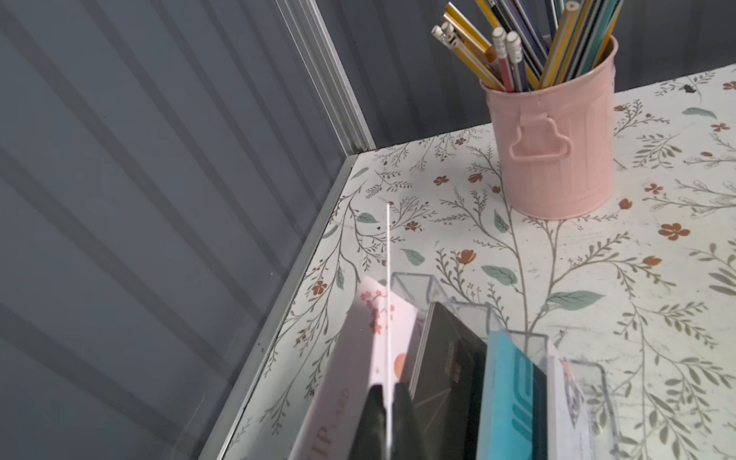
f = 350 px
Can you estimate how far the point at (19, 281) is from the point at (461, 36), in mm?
309
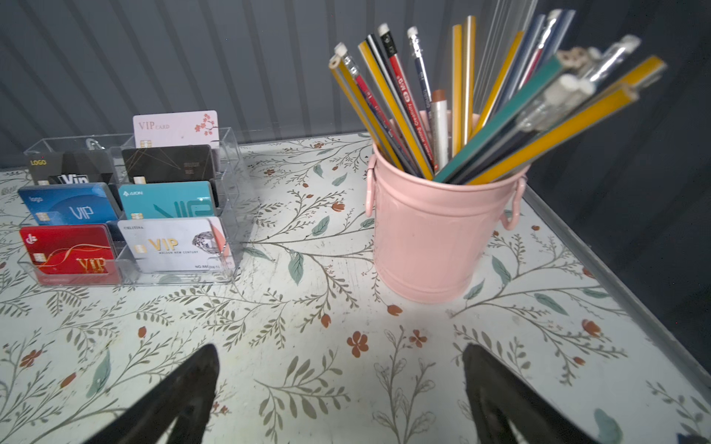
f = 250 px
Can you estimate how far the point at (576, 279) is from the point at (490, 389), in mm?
203
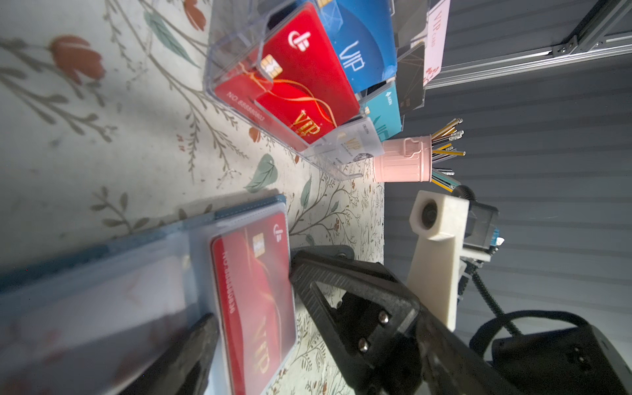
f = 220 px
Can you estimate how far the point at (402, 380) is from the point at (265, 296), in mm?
99
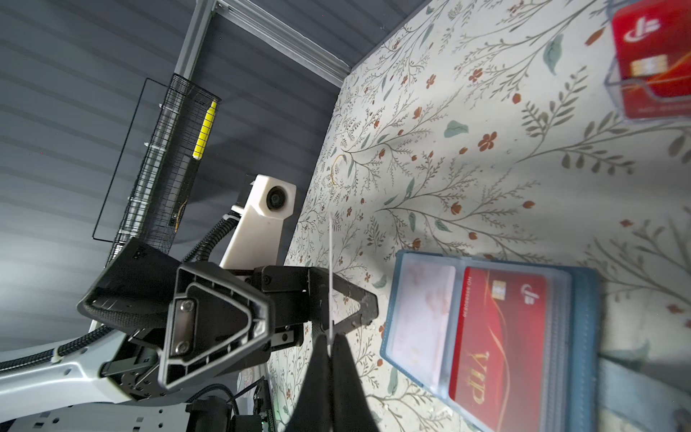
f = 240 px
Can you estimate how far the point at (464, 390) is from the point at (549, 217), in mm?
120
